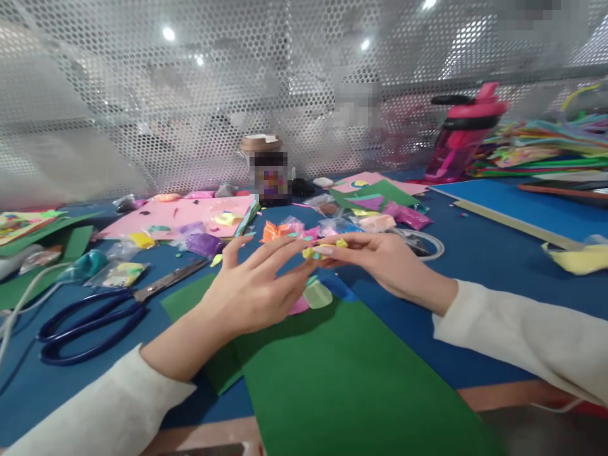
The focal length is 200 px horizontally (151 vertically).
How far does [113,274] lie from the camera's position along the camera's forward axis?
0.864ft

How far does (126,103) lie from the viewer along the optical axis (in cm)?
38.1

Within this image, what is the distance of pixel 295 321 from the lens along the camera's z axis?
215 millimetres

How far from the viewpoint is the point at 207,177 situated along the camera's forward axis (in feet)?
1.814

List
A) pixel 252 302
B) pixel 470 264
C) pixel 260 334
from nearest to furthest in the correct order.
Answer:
1. pixel 252 302
2. pixel 260 334
3. pixel 470 264

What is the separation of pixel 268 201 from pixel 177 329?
0.368m

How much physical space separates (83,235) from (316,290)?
1.562 feet

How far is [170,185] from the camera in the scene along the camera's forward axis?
55.0 centimetres

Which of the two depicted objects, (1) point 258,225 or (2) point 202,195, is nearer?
(1) point 258,225

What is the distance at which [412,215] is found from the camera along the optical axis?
0.396 m

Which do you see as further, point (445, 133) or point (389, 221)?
point (445, 133)

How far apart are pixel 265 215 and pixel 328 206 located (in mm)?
137

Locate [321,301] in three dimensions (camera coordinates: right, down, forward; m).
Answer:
(0.019, 0.114, 0.242)

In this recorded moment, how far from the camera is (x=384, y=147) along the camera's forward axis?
68.9 centimetres

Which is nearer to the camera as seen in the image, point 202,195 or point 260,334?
point 260,334

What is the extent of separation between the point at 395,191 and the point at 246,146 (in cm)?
33.9

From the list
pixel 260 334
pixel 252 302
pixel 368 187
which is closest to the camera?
pixel 252 302

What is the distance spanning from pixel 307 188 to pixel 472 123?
383 millimetres

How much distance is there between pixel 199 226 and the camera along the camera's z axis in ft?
1.220

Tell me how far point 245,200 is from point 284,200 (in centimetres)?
10.2

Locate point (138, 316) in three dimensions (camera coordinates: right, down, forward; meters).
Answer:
(-0.198, 0.142, 0.211)

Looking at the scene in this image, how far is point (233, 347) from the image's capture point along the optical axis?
0.611 ft

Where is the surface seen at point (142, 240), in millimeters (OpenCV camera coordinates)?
(-302, 30, 333)
